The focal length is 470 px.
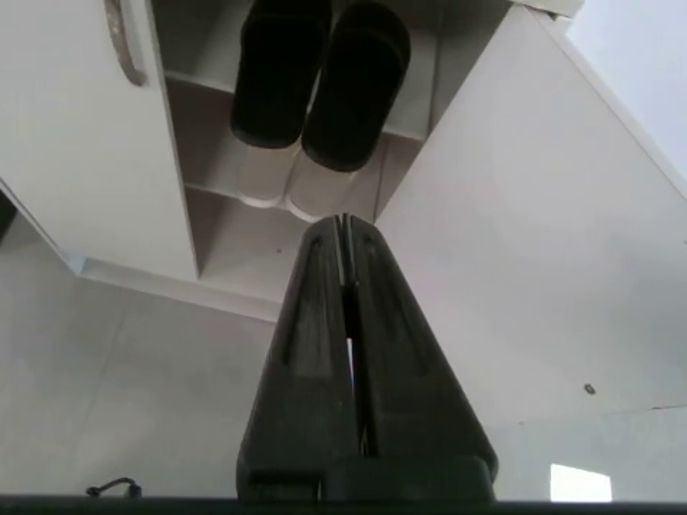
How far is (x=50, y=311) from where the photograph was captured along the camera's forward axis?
3.371ft

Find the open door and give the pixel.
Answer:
(540, 243)

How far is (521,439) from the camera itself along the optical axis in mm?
1061

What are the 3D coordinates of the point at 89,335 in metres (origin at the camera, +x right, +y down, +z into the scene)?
(-0.580, 0.178, 1.022)

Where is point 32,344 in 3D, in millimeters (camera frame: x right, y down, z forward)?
(-699, 195, 994)

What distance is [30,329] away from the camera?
1.006 metres

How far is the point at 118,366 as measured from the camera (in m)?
1.003

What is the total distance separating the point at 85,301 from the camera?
1049 mm

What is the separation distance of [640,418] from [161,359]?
1.102 m

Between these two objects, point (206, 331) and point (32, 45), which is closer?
point (32, 45)

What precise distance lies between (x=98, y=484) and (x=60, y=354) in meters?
0.293

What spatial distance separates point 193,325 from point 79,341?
257 millimetres

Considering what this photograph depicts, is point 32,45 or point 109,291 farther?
point 109,291

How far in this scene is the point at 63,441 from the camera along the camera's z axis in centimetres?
92.6

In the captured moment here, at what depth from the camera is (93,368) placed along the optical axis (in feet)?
3.265

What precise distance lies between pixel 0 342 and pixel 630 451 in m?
1.427

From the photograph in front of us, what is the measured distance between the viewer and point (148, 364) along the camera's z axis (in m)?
1.016
